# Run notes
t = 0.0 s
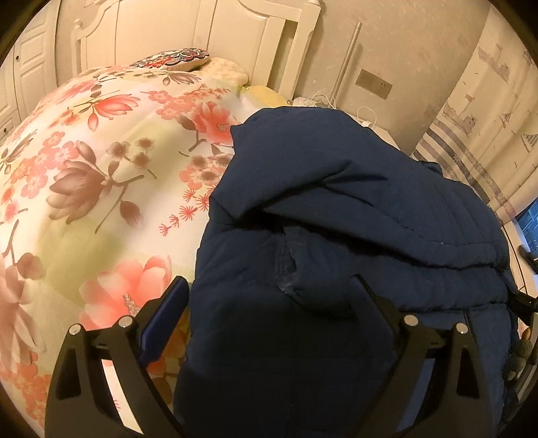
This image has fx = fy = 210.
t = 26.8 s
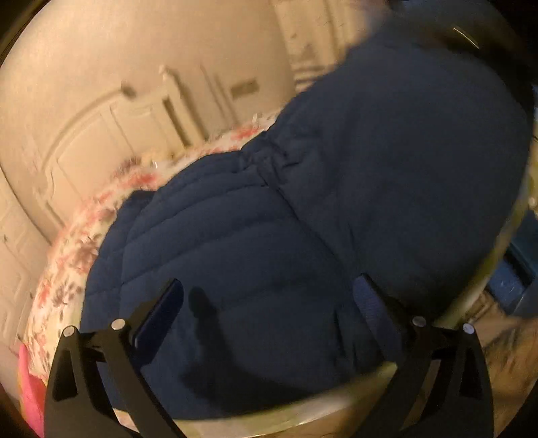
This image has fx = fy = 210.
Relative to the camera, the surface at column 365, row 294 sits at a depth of 9.2 centimeters.
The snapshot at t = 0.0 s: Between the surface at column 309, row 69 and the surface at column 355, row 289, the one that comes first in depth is the surface at column 355, row 289.
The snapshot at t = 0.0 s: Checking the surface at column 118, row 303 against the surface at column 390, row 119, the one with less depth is the surface at column 118, row 303.
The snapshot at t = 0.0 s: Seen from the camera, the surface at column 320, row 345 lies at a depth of 8.6 centimeters.
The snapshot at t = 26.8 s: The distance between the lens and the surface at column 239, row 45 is 86.2 centimeters.
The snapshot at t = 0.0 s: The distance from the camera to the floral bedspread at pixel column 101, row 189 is 10.2 centimeters.
